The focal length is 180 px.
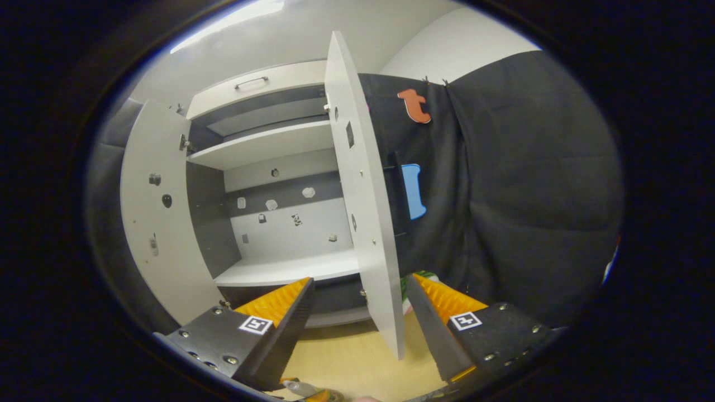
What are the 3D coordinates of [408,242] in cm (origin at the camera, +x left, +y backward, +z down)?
(-26.2, -90.2, 22.0)

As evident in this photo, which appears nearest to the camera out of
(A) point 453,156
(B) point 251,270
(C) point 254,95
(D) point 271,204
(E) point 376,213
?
(E) point 376,213

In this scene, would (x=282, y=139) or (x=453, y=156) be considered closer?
(x=282, y=139)

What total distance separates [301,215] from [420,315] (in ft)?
2.14

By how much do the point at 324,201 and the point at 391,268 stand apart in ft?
1.80

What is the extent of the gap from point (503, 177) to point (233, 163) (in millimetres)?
1270

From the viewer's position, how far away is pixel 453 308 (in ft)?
0.27

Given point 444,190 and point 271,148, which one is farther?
point 444,190

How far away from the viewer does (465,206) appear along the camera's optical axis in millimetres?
938

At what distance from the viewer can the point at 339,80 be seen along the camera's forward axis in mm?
219

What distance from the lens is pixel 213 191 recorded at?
501 millimetres

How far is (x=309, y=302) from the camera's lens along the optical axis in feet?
0.40

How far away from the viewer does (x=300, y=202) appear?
686 millimetres

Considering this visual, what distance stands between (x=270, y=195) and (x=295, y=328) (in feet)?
2.20

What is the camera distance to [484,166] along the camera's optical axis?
32.02 inches

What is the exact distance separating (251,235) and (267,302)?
2.221 ft

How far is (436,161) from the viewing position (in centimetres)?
88.7

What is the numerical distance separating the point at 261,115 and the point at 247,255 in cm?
65.7

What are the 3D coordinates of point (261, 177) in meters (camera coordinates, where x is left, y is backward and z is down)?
(0.394, -0.644, -0.130)

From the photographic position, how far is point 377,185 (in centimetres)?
18.5

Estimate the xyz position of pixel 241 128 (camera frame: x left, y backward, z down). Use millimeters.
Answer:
(497, -574, -370)

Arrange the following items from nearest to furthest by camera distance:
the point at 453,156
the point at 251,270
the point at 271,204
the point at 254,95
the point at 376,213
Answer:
the point at 376,213 → the point at 254,95 → the point at 251,270 → the point at 271,204 → the point at 453,156

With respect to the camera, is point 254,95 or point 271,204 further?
point 271,204
